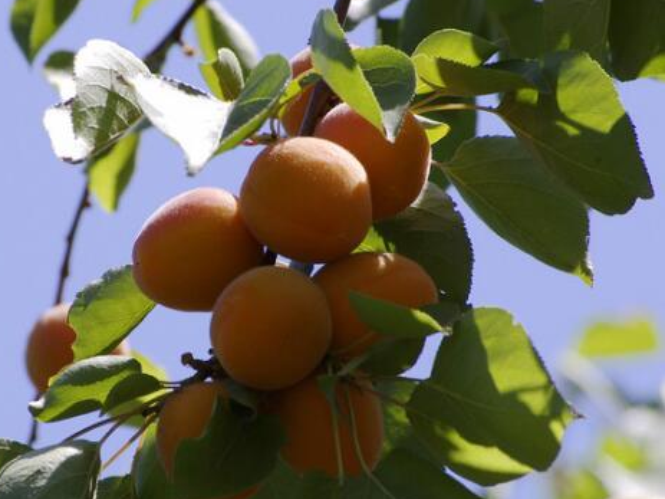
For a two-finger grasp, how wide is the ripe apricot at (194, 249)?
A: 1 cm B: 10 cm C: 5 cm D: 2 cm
C
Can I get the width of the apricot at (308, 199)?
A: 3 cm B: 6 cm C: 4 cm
C
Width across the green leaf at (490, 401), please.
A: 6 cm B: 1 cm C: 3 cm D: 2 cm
A
